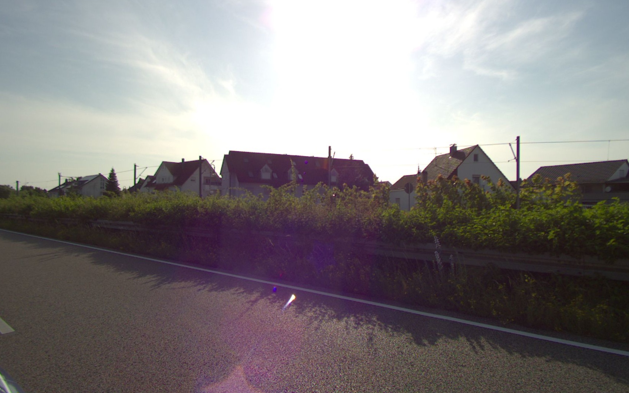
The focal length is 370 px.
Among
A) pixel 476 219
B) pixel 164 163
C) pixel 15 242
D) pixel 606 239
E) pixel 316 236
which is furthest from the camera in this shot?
pixel 164 163

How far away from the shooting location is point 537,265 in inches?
198

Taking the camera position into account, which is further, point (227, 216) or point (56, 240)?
point (56, 240)

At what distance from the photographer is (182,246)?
10.1 metres

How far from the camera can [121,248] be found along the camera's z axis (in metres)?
11.0

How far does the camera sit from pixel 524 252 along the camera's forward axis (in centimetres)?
506

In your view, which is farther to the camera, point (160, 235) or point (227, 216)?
point (160, 235)

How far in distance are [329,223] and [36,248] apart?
1062 cm

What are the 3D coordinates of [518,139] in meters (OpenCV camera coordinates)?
(15.27, -4.16, 28.67)

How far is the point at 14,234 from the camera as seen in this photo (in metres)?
17.4

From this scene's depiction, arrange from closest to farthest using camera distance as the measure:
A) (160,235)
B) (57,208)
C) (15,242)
1. (160,235)
2. (15,242)
3. (57,208)

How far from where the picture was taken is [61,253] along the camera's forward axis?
34.8 feet

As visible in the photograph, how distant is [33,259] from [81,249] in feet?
6.57

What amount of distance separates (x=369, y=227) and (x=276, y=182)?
57777mm

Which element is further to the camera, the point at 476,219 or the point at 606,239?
the point at 476,219

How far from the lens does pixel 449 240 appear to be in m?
5.75

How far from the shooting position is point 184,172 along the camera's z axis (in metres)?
77.1

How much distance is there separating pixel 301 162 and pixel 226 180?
15.4 meters

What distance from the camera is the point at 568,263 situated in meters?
4.85

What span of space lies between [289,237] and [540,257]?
14.5ft

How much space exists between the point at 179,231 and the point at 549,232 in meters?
8.70

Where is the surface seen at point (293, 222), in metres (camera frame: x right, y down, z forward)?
(-0.45, 0.53, 7.68)

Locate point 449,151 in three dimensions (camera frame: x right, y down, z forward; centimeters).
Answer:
(1694, -552, 4767)
